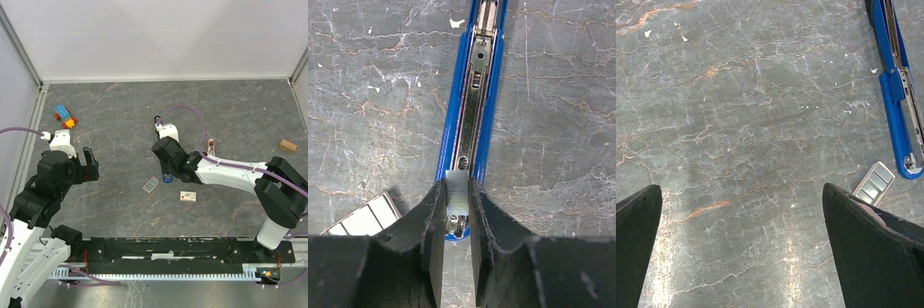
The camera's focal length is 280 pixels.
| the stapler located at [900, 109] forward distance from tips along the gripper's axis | 21 centimeters |
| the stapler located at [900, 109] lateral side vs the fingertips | right |
